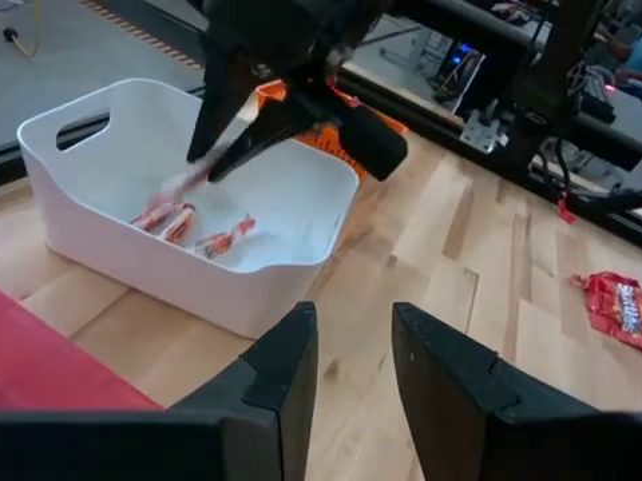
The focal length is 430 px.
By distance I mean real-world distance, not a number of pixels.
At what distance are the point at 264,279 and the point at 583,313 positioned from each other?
36.6 centimetres

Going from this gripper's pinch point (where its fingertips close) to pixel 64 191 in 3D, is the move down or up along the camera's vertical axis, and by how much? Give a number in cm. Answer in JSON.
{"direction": "up", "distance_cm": 4.8}

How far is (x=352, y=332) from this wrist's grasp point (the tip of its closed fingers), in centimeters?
21.9

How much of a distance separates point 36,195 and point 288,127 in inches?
6.19

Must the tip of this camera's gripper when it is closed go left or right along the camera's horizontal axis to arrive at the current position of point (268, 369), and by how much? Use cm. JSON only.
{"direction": "left", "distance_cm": 1.8}

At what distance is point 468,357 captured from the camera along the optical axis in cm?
7.5

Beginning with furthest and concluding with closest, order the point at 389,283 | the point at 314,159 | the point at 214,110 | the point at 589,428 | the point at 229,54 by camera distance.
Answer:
the point at 389,283
the point at 314,159
the point at 214,110
the point at 229,54
the point at 589,428

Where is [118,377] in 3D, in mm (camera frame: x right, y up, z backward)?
(-81, -55, -170)

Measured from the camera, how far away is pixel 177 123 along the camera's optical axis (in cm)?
35.4

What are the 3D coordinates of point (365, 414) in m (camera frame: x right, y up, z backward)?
(0.028, -0.111, -0.273)

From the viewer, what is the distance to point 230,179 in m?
0.367

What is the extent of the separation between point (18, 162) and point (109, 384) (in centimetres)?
23.5

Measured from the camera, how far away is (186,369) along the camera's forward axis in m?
0.257

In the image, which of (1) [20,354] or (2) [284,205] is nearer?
(1) [20,354]

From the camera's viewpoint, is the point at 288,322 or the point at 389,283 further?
the point at 389,283

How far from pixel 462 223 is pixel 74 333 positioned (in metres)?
0.406

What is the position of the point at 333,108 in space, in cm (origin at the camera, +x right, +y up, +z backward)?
(0.7, 7.7, -25.3)

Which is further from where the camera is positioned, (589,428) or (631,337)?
(631,337)

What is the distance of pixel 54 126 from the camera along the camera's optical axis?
272 mm

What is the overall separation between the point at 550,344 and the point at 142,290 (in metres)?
0.346

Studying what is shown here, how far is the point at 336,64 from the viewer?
0.834ft

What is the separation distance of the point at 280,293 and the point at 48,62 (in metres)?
2.612

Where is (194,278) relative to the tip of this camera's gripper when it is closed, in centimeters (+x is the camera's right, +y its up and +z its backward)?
(-8.5, -0.3, -15.0)

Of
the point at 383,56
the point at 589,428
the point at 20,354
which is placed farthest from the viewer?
the point at 383,56

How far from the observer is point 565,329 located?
1.356 feet

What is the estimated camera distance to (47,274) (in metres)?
0.274

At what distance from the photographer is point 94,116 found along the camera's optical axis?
0.321 meters
